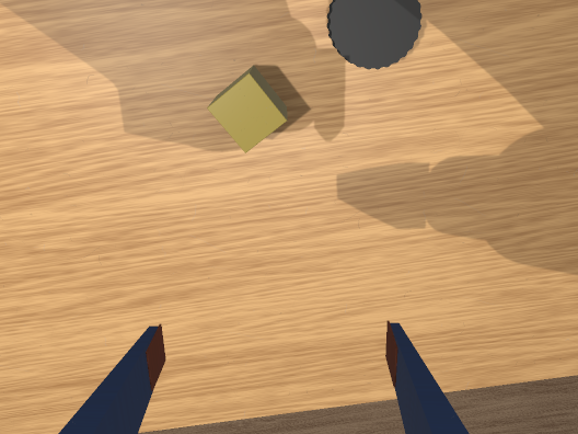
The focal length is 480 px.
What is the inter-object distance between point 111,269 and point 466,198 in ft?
0.93

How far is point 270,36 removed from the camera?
12.36 inches

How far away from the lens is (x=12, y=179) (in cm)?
35.3

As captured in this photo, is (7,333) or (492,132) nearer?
(492,132)

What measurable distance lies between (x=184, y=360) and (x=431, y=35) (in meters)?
0.33

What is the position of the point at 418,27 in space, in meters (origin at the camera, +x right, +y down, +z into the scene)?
(0.081, -0.118, 0.293)

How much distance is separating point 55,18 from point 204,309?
23.8 centimetres

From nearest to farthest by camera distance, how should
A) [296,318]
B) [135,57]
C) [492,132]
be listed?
[135,57] → [492,132] → [296,318]

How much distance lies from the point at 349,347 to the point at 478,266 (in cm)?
12.9

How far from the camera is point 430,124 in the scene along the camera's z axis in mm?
338

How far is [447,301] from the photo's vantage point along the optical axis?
399 millimetres

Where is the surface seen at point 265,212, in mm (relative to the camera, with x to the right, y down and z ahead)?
(-18, -4, 365)

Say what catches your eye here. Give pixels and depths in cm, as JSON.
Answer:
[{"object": "cap", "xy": [374, 20], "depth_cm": 29.1}, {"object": "block", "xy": [249, 110], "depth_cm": 28.8}]

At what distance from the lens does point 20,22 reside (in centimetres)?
31.0

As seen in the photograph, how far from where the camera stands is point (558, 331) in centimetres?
41.2

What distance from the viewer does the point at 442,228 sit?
0.37 meters

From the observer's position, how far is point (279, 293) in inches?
15.49

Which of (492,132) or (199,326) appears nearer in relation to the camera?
(492,132)
